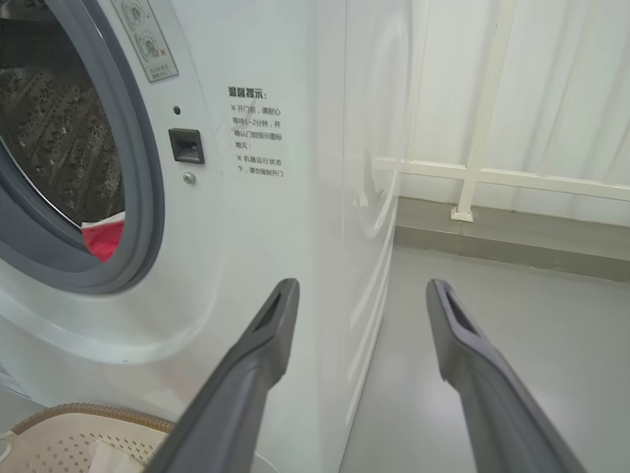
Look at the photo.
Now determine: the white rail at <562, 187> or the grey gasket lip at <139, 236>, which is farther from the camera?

the white rail

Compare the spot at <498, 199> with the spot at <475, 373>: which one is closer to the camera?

the spot at <475, 373>

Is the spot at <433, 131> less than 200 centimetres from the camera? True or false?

true

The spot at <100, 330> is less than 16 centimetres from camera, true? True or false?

false

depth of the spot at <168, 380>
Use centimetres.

33.3 centimetres

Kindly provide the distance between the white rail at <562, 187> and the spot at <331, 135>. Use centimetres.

94.8 centimetres

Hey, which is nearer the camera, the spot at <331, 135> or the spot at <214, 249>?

the spot at <331, 135>

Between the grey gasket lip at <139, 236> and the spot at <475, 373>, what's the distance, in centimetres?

26.8 centimetres

